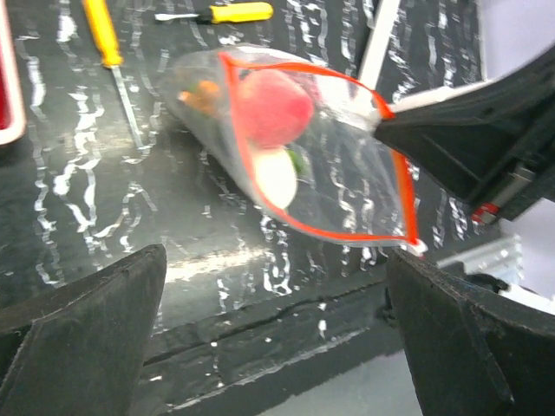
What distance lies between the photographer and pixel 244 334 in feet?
1.631

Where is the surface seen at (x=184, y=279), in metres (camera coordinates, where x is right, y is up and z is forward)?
(-0.113, -0.087, 0.453)

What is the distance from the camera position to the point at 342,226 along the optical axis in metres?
0.565

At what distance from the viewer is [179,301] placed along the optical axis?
0.450 m

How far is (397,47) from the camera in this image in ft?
2.029

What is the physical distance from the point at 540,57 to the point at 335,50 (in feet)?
1.299

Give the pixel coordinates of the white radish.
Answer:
[276, 175]

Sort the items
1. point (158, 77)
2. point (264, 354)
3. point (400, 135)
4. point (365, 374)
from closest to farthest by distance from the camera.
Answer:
point (400, 135) < point (158, 77) < point (264, 354) < point (365, 374)

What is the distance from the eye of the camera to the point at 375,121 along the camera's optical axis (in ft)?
0.874

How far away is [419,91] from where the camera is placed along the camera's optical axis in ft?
2.121

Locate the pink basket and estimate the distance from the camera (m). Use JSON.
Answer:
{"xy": [2, 87], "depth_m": 0.316}

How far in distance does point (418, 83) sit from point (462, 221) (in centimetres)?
27.1

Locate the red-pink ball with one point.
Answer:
(271, 107)

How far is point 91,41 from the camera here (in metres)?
0.399

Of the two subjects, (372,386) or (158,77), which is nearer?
(158,77)

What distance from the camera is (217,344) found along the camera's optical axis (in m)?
0.479

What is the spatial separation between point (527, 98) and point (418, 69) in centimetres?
51.3

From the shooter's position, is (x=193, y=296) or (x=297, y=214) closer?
(x=193, y=296)

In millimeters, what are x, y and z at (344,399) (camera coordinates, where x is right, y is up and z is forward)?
(105, -297, 576)

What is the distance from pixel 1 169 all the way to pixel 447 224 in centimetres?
66.6
